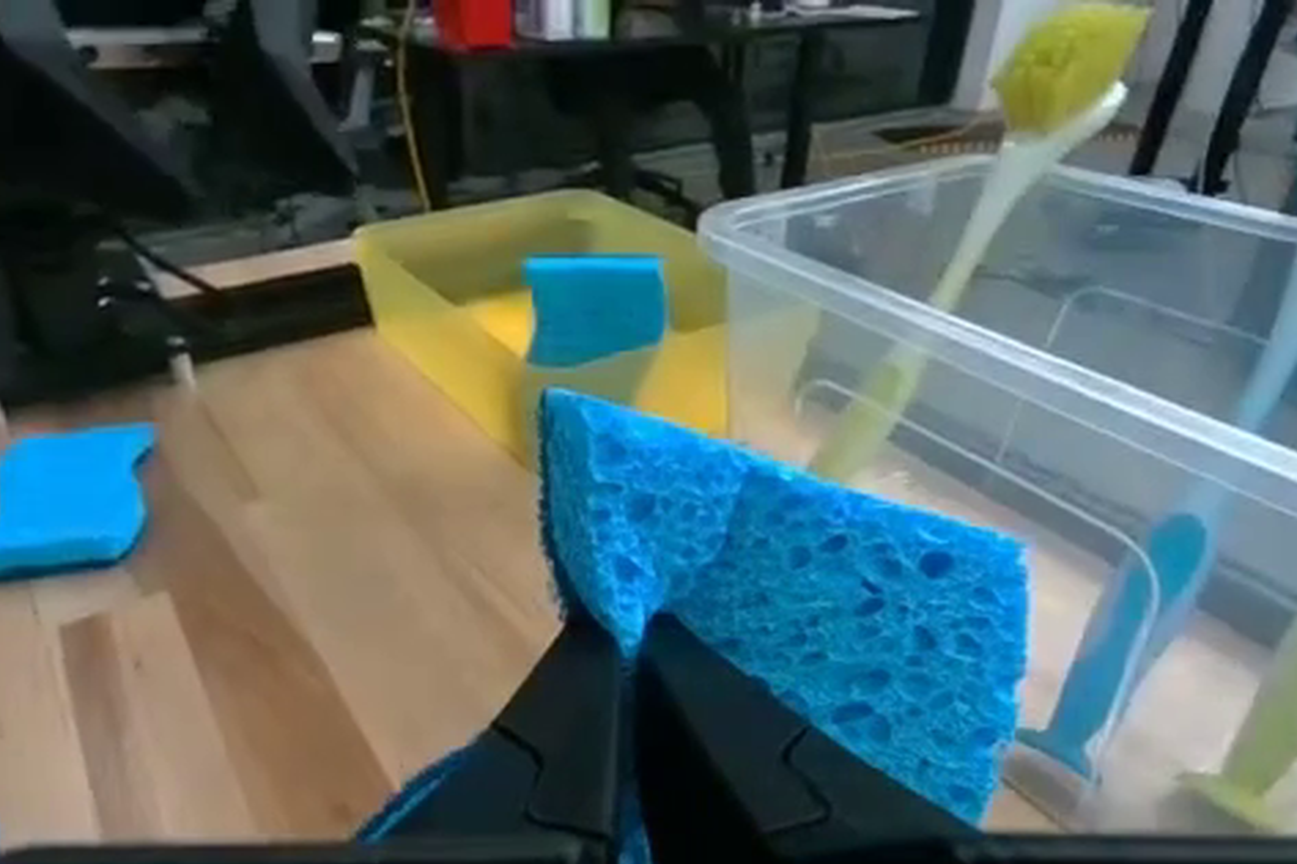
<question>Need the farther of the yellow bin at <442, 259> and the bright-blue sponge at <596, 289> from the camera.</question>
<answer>yellow bin</answer>
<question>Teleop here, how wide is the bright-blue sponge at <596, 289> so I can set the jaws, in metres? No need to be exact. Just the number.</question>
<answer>0.06</answer>
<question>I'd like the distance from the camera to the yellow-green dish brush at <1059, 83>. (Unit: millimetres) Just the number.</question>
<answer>348</answer>
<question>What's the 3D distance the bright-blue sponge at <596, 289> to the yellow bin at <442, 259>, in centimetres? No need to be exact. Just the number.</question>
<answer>24</answer>
